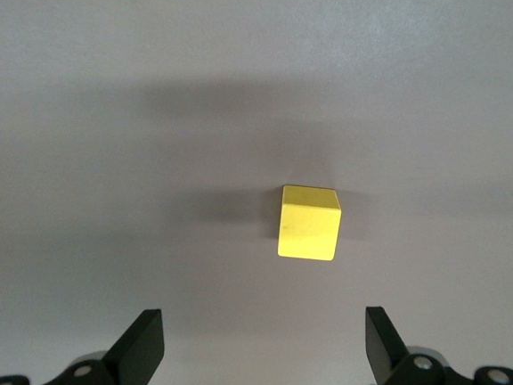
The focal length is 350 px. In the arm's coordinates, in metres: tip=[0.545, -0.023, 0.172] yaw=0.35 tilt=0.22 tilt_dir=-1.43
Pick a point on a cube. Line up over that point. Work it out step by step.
Cube: pixel (309, 222)
Spot straight below the gripper: (279, 212)
Gap right in the picture ≈ 0.025 m
Gap up in the picture ≈ -0.008 m
Picture right, in the arm's axes = (cos(yaw), sin(yaw)) = (cos(0.35), sin(0.35)) = (0.939, 0.343)
Picture up, in the arm's axes = (-sin(yaw), cos(yaw)) = (-0.343, 0.939)
Move = gap right * picture right + gap up * picture up = 0.025 * (0.939, 0.343) + (-0.008) * (-0.343, 0.939) = (0.026, 0.001) m
Goal = tip + move = (0.545, -0.023) + (0.026, 0.001) = (0.571, -0.022) m
Distance to move = sqrt(0.026^2 + 0.001^2) = 0.026 m
Lined up already (within 0.02 m)? 0.026 >= 0.02, so no
